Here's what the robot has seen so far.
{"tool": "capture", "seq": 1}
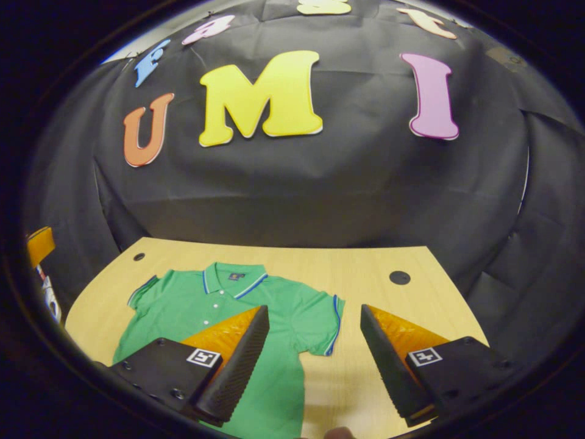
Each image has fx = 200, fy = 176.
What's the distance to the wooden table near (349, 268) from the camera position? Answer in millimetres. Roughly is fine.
463 millimeters
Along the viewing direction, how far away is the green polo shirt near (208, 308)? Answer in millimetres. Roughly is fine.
354 millimeters
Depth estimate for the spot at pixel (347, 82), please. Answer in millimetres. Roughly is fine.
354 millimeters
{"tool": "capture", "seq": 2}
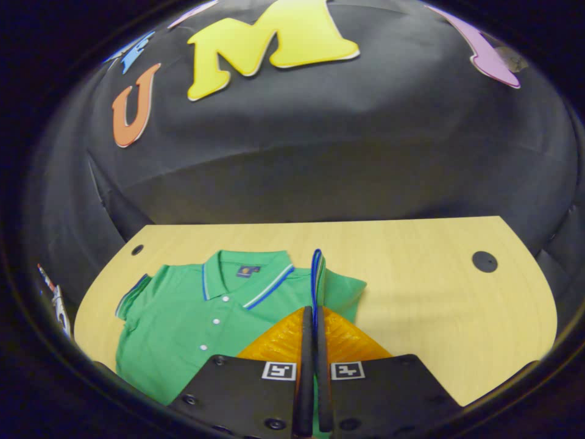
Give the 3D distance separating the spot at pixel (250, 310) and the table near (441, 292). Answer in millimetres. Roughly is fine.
270 millimeters
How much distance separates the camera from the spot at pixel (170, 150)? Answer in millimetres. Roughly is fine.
382 millimeters
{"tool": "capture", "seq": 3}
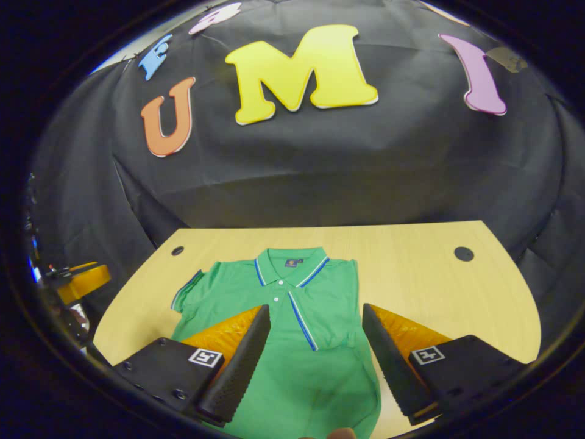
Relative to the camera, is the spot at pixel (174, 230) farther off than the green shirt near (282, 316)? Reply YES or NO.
YES
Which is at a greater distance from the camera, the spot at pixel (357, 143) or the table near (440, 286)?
The spot at pixel (357, 143)
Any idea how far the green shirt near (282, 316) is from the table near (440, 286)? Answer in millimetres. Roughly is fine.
308 millimeters
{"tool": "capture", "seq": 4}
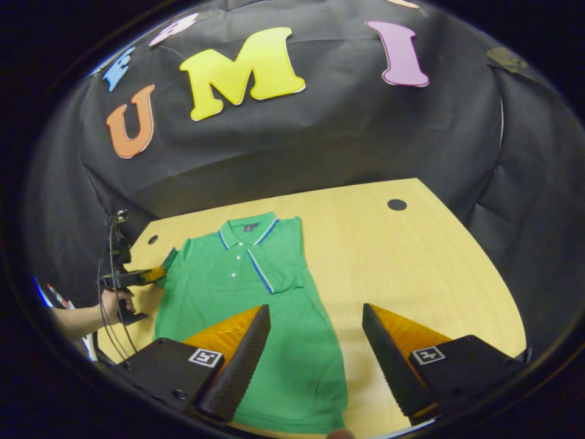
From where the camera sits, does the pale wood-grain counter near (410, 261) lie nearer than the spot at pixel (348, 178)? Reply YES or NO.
YES
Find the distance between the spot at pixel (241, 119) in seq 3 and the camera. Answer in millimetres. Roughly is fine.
429 millimeters
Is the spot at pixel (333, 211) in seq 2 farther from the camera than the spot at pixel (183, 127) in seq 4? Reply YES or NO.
NO
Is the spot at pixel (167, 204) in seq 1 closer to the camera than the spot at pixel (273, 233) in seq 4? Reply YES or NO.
NO
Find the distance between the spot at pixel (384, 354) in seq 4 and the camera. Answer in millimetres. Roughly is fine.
78 millimeters
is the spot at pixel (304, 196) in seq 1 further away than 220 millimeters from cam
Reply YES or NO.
YES
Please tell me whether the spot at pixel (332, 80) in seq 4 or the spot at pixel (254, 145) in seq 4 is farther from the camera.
The spot at pixel (254, 145) in seq 4
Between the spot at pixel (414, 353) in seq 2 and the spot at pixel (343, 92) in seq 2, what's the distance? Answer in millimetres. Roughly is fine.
410 millimeters
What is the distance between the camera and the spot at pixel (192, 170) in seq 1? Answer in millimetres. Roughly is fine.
520 millimeters
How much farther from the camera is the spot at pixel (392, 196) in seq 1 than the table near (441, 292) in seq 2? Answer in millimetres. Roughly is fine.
261 millimeters
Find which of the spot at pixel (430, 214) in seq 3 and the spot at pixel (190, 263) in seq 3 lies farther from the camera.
The spot at pixel (190, 263) in seq 3
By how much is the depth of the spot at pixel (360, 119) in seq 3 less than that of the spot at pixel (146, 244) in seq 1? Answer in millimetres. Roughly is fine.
297 millimeters
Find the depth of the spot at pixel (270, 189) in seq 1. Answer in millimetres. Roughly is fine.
502 millimeters
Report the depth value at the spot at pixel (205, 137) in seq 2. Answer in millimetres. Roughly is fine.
344 millimeters
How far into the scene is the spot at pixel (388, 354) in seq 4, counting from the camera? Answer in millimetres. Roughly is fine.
72 millimeters
